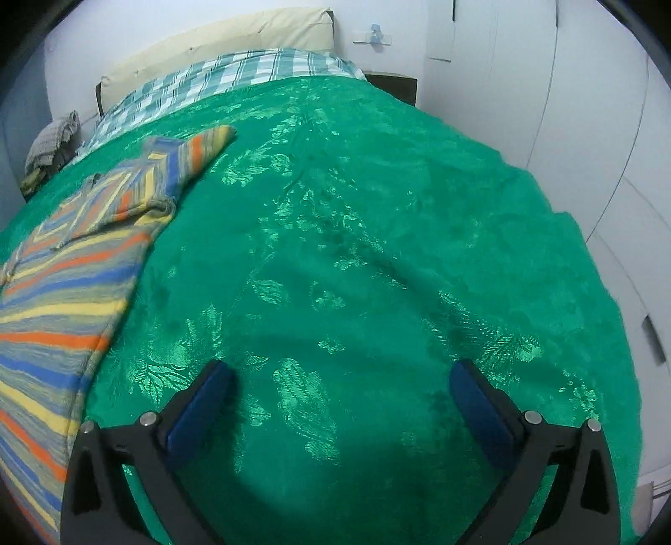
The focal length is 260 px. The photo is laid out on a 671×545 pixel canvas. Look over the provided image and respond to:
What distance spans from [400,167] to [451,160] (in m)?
0.050

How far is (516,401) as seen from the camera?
0.082 metres

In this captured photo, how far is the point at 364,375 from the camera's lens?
95 millimetres

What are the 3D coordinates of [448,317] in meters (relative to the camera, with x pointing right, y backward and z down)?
(0.048, -0.103, 0.013)

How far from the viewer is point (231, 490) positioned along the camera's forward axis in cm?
6.7

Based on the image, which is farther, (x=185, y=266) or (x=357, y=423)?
(x=185, y=266)

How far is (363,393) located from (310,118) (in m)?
0.270

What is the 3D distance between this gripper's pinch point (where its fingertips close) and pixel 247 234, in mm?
80

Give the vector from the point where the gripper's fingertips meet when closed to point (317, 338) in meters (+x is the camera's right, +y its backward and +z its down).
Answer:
(-0.008, 0.029, -0.016)

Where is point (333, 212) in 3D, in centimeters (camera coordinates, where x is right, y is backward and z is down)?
(-0.1, -13.8, -4.0)

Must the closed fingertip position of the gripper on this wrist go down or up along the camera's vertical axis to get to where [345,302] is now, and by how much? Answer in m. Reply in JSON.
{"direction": "up", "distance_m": 0.030}

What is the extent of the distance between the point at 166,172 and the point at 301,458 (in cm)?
20.9

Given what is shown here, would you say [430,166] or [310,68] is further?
[310,68]

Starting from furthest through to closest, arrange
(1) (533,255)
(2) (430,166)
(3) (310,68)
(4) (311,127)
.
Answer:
(3) (310,68)
(4) (311,127)
(2) (430,166)
(1) (533,255)

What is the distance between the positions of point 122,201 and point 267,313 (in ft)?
0.546

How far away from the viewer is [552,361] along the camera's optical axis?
0.289 ft

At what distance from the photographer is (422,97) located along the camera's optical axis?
1355mm

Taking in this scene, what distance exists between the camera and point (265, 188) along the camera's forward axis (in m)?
0.155

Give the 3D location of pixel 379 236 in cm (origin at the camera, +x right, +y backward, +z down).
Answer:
(2.2, -12.7, -2.5)

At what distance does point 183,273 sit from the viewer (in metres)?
0.115

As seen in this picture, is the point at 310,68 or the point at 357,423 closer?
the point at 357,423

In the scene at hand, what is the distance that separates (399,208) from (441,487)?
0.137 m

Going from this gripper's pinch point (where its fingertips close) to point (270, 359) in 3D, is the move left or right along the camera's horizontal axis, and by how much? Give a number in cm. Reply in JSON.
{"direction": "left", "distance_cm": 2.6}

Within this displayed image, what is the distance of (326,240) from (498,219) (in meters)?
0.110

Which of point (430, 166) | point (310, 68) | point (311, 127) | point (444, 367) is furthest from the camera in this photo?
point (310, 68)

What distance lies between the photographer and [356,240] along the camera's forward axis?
0.127 metres

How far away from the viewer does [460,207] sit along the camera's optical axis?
14.2 centimetres
